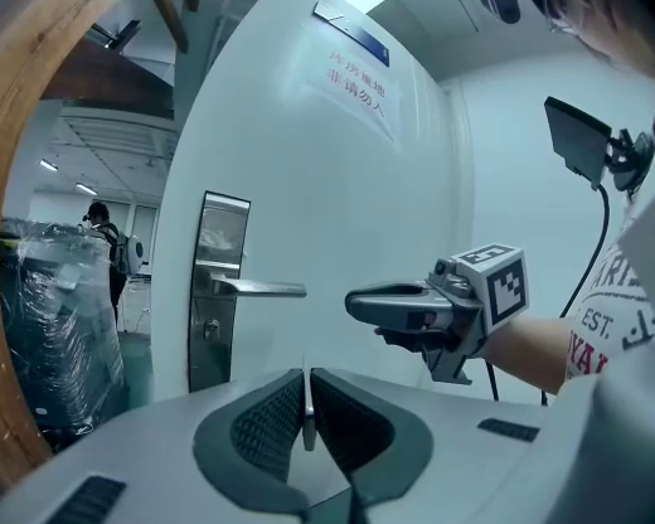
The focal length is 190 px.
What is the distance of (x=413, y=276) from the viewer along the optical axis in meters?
0.562

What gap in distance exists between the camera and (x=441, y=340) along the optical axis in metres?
0.193

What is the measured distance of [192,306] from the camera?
0.228 meters

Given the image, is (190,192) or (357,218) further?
(357,218)

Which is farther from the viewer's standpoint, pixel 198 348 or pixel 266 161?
pixel 266 161

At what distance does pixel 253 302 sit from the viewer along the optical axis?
0.959 ft

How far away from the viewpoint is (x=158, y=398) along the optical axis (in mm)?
190

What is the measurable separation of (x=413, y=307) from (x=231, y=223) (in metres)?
0.261

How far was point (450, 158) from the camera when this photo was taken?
0.708 metres

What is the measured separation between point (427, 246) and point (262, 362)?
0.585 m

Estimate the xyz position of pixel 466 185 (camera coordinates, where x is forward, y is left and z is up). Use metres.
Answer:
(0.707, -0.592, 0.329)

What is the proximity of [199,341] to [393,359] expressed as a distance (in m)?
0.553

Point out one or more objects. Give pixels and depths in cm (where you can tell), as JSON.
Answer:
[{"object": "lock", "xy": [210, 329], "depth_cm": 24.6}, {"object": "door", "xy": [318, 194], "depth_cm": 35.3}, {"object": "key", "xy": [307, 410]}]

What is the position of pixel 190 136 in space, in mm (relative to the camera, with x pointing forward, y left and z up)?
(213, 194, 191)

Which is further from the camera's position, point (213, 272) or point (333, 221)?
point (333, 221)

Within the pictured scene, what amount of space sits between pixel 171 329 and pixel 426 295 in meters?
0.340

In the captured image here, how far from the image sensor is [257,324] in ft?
0.977

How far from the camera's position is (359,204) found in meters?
0.415
